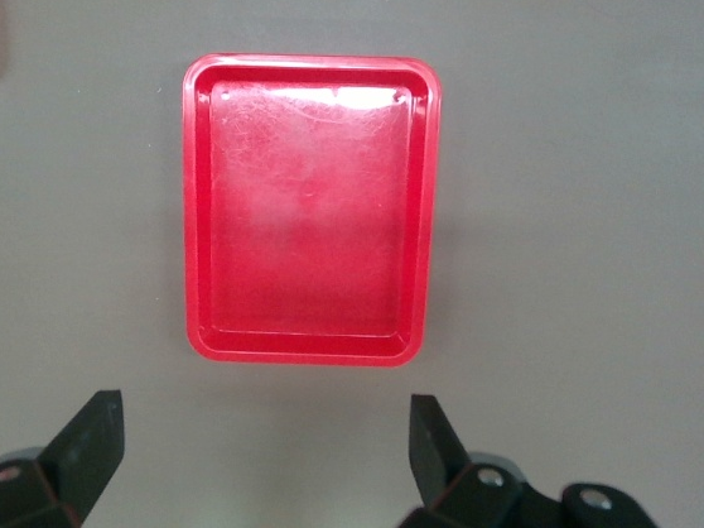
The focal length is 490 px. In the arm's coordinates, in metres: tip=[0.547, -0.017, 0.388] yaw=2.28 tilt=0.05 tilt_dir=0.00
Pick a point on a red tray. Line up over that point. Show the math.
Red tray: pixel (313, 210)
Spot straight below the gripper: (301, 226)
Offset right in the image ≈ 0.014 m
Offset up in the image ≈ 0.018 m
Image right, in the arm's axes = (cos(yaw), sin(yaw)) = (cos(2.28), sin(2.28)) = (-0.651, 0.759)
Image up, in the arm's axes = (-sin(yaw), cos(yaw)) = (-0.759, -0.651)
Move = offset right · image right + offset up · image up = 0.014 · (-0.651, 0.759) + 0.018 · (-0.759, -0.651) = (-0.023, -0.001) m
Target = tip + move = (0.547, -0.017) + (-0.023, -0.001) = (0.524, -0.018) m
Distance to move = √((-0.023)² + (-0.001)²) = 0.023 m
Lined up before moving (within 0.02 m)? 0.023 ≥ 0.02, so no
